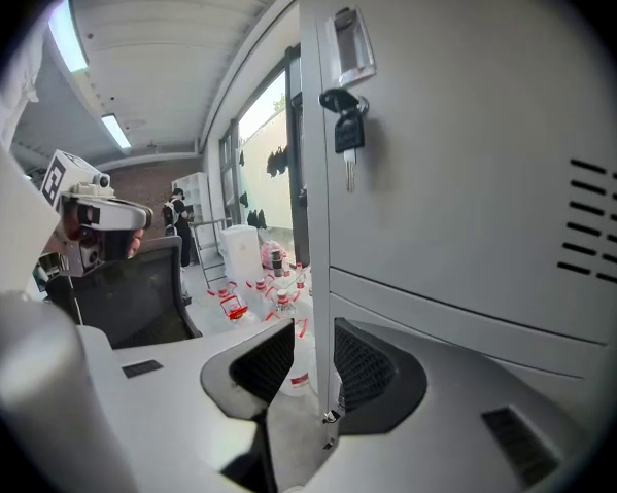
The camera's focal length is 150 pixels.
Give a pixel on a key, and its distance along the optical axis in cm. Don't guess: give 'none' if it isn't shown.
column 345, row 136, 9.2 centimeters
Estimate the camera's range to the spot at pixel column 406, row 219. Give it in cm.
9.5
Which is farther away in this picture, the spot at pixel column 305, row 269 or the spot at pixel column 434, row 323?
spot at pixel column 305, row 269
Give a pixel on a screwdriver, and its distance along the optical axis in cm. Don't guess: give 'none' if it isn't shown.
none
